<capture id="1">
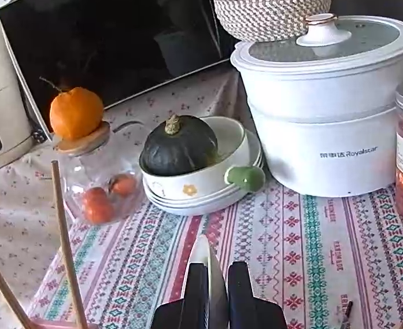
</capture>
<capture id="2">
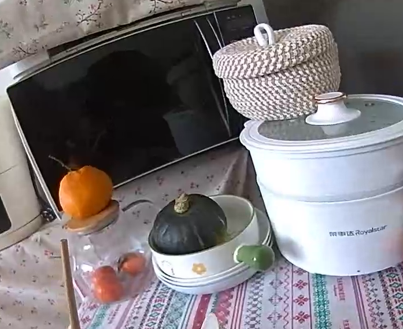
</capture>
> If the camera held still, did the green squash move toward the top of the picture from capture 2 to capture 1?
Yes
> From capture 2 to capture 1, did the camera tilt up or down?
Down
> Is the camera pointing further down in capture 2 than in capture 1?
No
